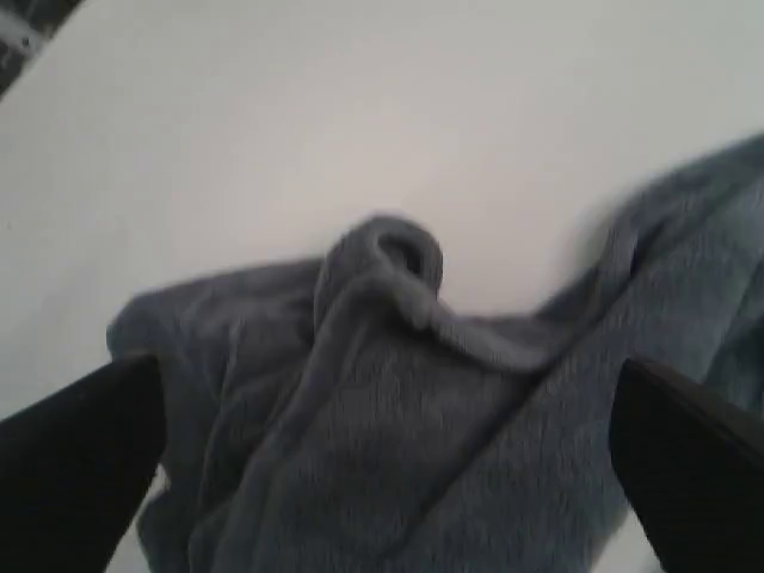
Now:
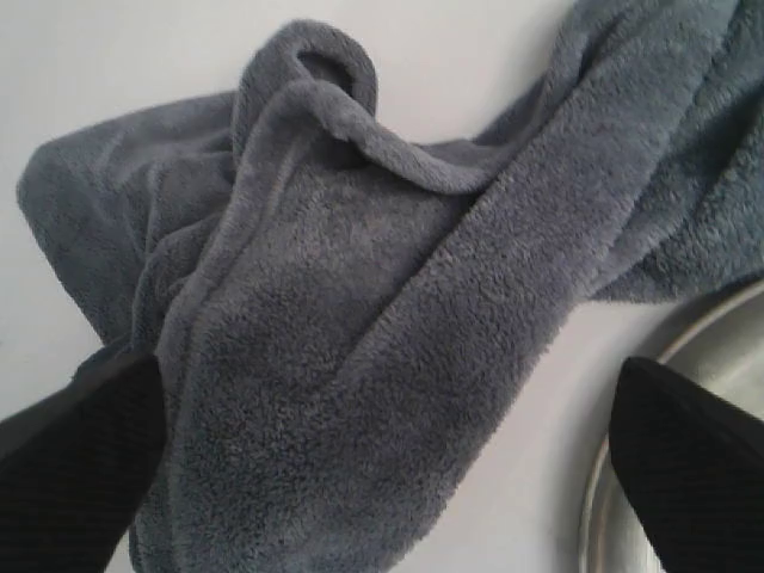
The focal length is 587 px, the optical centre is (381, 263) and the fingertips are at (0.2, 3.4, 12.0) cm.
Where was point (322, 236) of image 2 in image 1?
[395, 403]
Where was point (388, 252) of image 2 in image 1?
[456, 422]
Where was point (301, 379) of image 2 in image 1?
[372, 545]
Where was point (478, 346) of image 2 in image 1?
[548, 527]
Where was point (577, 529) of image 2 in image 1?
out of view
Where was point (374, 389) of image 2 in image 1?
[445, 560]
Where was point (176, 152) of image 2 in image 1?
[257, 309]
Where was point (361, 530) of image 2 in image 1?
out of view
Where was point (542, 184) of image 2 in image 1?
[604, 373]
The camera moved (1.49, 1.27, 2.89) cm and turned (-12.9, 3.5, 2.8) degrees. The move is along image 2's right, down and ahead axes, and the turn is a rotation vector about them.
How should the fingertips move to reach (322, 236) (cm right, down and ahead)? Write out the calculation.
In image 1: (395, 403)
Lens distortion: small
With the camera's turn undone = (395, 403) rotated by (12.9, -3.5, -2.8) degrees = (363, 268)
Disparity in x = 363 - 322 = 41 px
Pixels from centre = 363 - 381 = -18 px
Depth = (focal length · move right - pixels from centre · move ahead) / disparity = (587 · 1.49 - (-18) · 2.89) / 41 = (874.63 - (-52.02)) / 41 = 926.65 / 41 = 22.6 cm
Right of the camera = (x - centre x) · depth / focal length = (322 - 381) · 22.6 / 587 = -2.3 cm
Down from the camera = (y - centre y) · depth / focal length = (236 - 263) · 22.6 / 587 = -1.0 cm
From the fingertips = (right, down, depth) - fingertips = (-2.3, -1.0, 22.6) - (0.2, 3.4, 12.0) = (-2.5, -4.4, 10.6) cm
Between the fingers? no
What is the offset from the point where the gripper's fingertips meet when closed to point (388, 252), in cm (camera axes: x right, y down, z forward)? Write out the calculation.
In image 1: (456, 422)
Lens distortion: small
With the camera's turn undone = (456, 422) rotated by (12.9, -3.5, -2.8) degrees = (422, 283)
Disparity in x = 422 - 388 = 34 px
Pixels from centre = 422 - 381 = 41 px
Depth = (focal length · move right - pixels from centre · move ahead) / disparity = (587 · 1.49 - 41 · 2.89) / 34 = (874.63 - 118.49) / 34 = 756.14 / 34 = 22.2 cm
Right of the camera = (x - centre x) · depth / focal length = (388 - 381) · 22.2 / 587 = 0.3 cm
Down from the camera = (y - centre y) · depth / focal length = (252 - 263) · 22.2 / 587 = -0.4 cm
From the fingertips = (right, down, depth) - fingertips = (0.3, -0.4, 22.2) - (0.2, 3.4, 12.0) = (0.1, -3.8, 10.2) cm
Between the fingers? no
